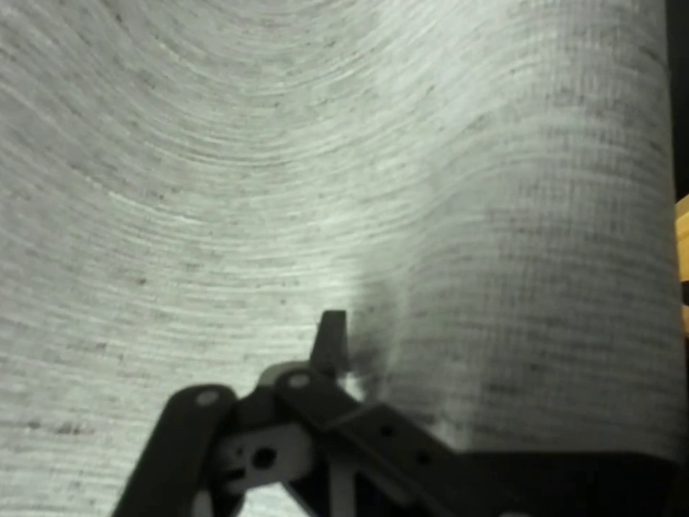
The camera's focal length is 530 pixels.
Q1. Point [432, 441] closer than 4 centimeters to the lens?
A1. no

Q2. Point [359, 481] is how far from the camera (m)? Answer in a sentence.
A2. The camera is separated from point [359, 481] by 0.097 meters.

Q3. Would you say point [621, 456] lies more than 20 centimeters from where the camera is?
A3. no

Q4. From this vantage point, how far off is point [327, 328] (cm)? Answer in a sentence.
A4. From the lens, point [327, 328] is about 14.3 centimeters away.

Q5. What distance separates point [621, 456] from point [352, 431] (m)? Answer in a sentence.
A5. Point [621, 456] and point [352, 431] are 0.048 meters apart.

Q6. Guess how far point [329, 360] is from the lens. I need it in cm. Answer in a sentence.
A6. In camera coordinates, point [329, 360] has a depth of 12.8 centimeters.

